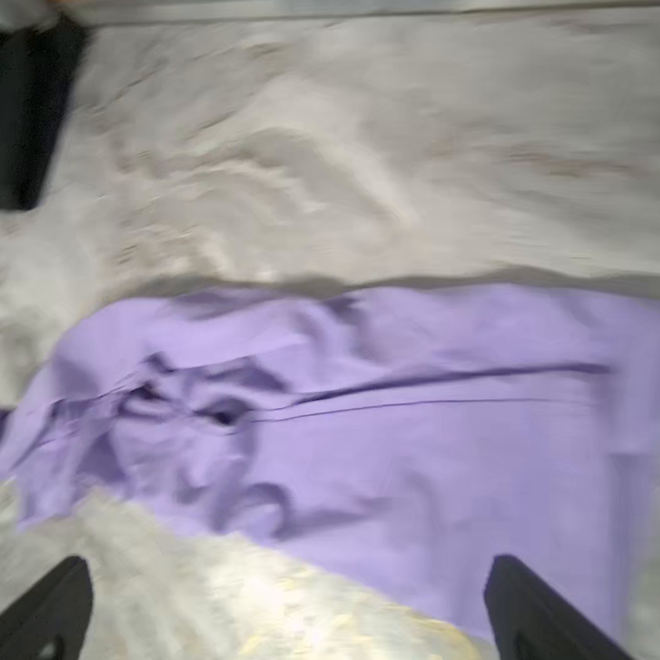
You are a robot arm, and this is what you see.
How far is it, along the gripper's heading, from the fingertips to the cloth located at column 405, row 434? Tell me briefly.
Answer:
Something like 16.3 centimetres.
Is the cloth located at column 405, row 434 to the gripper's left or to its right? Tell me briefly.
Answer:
Right, no doubt.
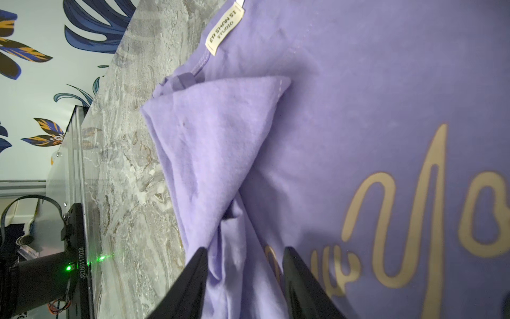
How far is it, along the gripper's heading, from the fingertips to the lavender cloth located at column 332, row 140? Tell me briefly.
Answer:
Something like 2.5 centimetres.
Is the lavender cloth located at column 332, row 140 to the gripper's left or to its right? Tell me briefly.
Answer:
Right, no doubt.
